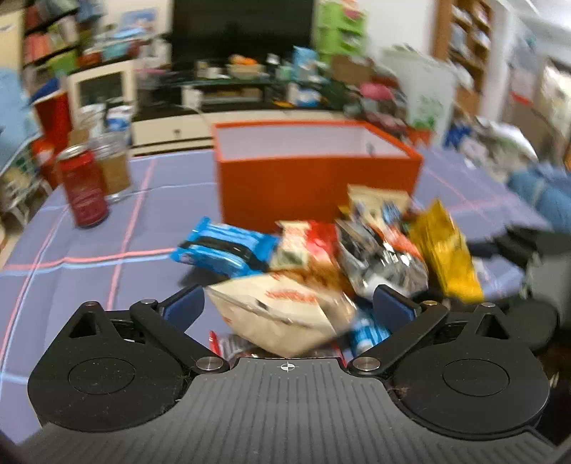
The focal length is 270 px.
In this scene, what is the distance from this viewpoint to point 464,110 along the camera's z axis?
2307 millimetres

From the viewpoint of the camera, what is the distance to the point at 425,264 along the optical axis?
0.190 m

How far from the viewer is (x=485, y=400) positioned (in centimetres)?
3.9

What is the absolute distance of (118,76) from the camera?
1206 mm

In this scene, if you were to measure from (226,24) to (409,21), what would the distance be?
1.796 m

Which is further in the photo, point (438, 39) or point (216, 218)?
point (438, 39)

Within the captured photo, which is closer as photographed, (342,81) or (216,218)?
(216,218)

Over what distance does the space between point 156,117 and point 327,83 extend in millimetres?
1094

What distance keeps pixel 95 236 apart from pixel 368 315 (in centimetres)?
36.0

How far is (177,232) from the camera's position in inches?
13.00

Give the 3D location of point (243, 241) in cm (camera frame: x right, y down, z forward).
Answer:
(-4.5, 1.6, 24.9)

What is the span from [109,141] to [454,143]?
2675 millimetres

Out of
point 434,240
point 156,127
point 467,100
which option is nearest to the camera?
point 434,240

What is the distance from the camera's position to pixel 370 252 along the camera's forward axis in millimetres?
194

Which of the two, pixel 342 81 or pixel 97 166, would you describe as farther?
pixel 342 81

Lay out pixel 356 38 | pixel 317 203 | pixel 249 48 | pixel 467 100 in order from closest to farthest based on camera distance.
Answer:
1. pixel 317 203
2. pixel 249 48
3. pixel 356 38
4. pixel 467 100

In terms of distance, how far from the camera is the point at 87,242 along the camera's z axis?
29.1 cm

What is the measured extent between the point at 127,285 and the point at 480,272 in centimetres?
44.7

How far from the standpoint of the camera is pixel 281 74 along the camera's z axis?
1.538 metres

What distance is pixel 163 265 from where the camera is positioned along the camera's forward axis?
0.917 ft

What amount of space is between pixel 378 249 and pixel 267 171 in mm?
152

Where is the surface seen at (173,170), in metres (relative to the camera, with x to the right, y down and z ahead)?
(-0.229, -0.104, 0.478)

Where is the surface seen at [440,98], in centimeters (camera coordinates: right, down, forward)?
(127.3, -106.7, 183.6)
